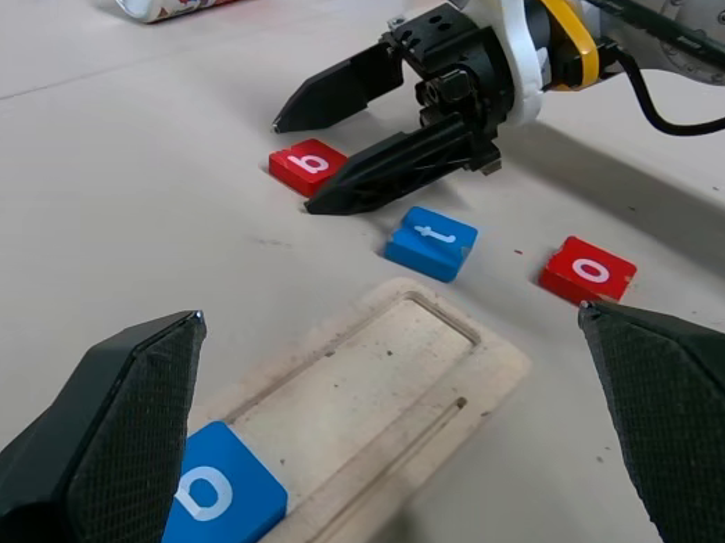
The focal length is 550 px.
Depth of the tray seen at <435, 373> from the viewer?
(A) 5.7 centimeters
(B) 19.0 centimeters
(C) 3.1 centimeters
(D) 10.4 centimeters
(B)

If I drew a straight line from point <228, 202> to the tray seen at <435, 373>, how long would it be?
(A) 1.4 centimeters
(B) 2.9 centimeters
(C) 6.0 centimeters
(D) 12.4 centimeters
(D)

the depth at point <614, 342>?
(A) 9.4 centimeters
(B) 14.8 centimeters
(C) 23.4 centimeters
(A)

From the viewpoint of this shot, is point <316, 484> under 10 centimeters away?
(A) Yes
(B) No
(B)

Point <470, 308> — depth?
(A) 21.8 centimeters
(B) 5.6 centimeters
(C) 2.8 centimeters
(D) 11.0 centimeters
(A)

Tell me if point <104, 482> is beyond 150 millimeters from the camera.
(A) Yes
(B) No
(B)

